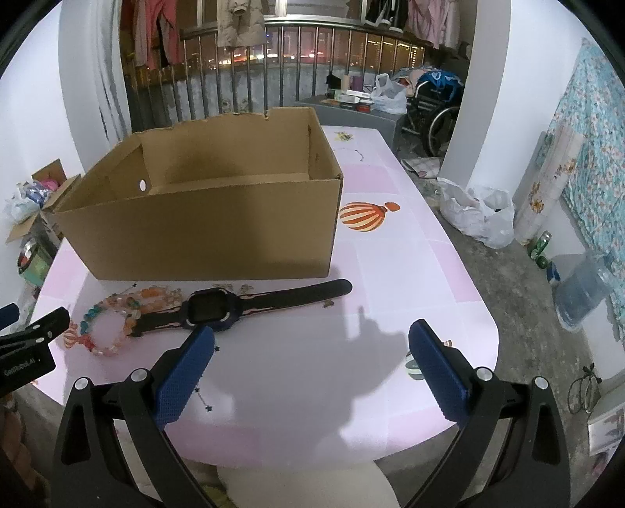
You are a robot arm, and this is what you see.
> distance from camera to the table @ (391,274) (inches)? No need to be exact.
9 inches.
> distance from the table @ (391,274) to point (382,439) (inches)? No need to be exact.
6 inches.
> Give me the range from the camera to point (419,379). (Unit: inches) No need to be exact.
7 inches.
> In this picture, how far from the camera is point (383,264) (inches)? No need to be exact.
10 inches.
